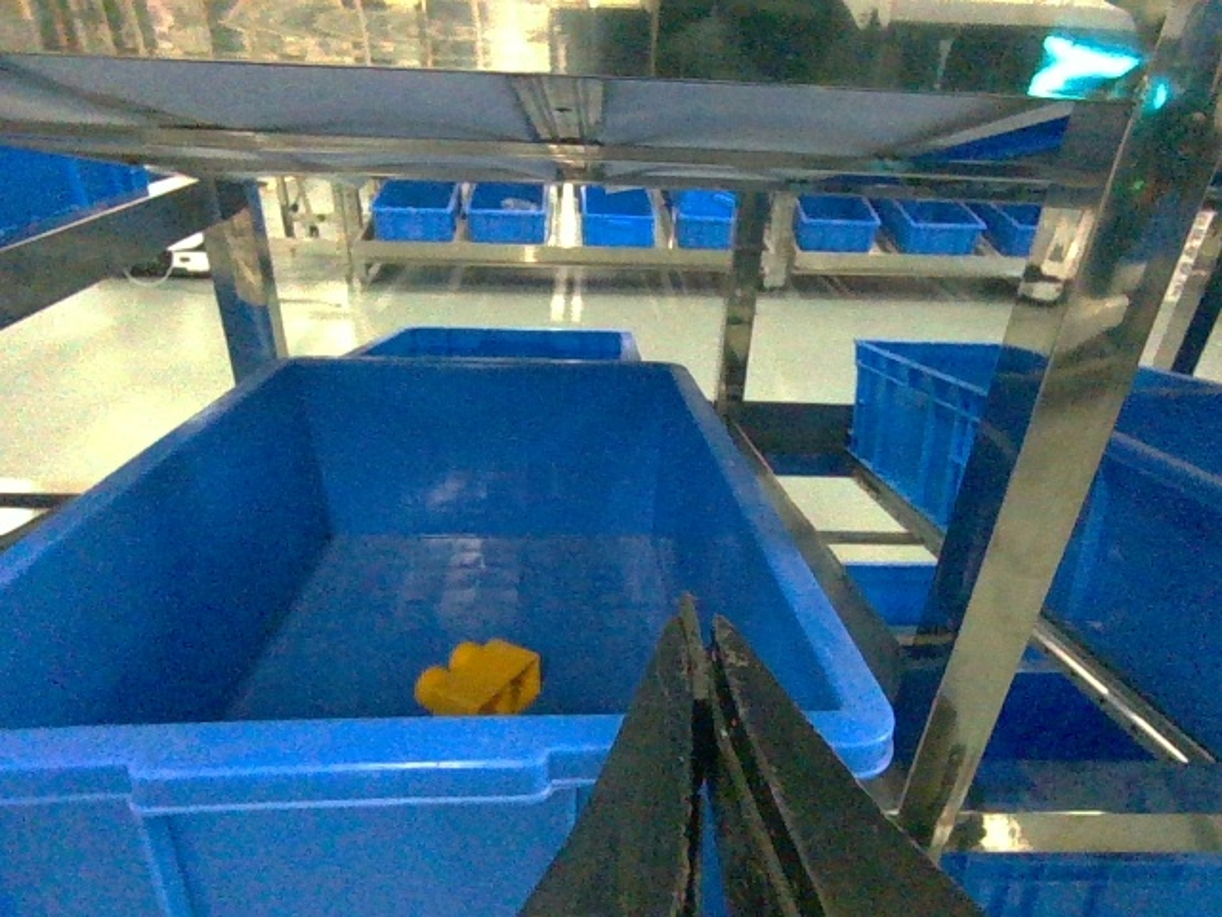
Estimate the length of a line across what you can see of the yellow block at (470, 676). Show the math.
True size ≈ 7.6 cm
Opposite edges: (421, 676), (539, 676)
Apparent size = 539 − 421 = 118 px
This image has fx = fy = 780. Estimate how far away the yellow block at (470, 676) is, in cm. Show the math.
Depth = focal length × true size ÷ apparent size = 780 × 7.6 ÷ 118 = 50.2 cm
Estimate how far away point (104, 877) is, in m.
0.246
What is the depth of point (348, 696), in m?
0.525
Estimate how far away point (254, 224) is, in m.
0.965
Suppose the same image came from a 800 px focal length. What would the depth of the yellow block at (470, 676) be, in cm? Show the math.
Depth = focal length × true size ÷ apparent size = 800 × 7.6 ÷ 118 = 51.5 cm
